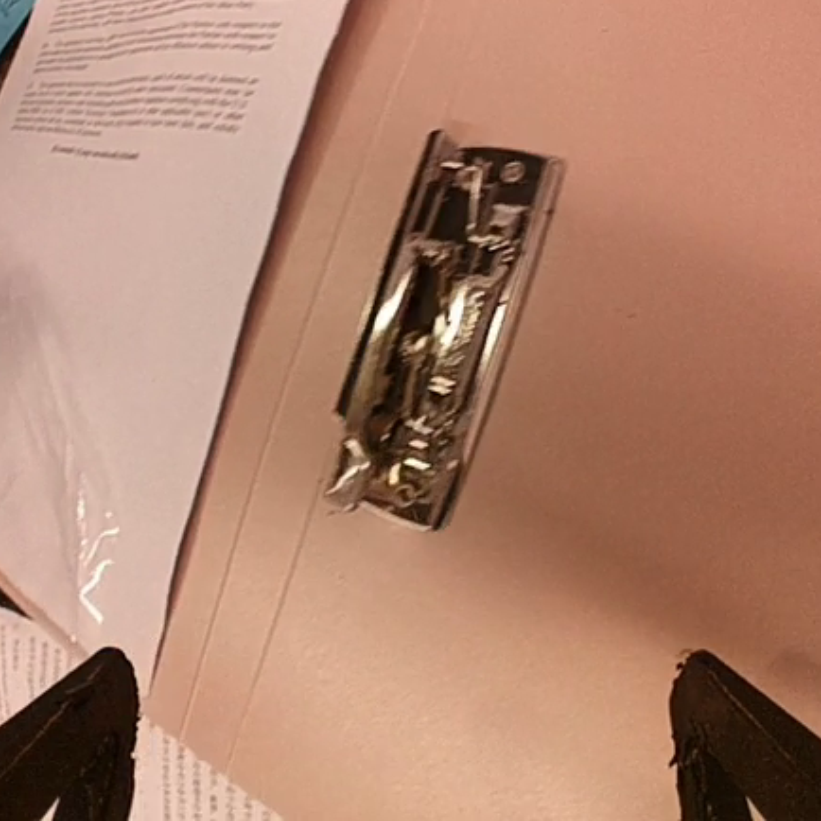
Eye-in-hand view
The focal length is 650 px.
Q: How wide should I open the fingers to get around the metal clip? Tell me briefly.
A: Looks like 3.7 cm.
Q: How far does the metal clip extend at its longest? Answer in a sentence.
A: I'd say 9.9 cm.
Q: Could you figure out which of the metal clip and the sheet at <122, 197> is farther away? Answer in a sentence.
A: The sheet is the more distant one.
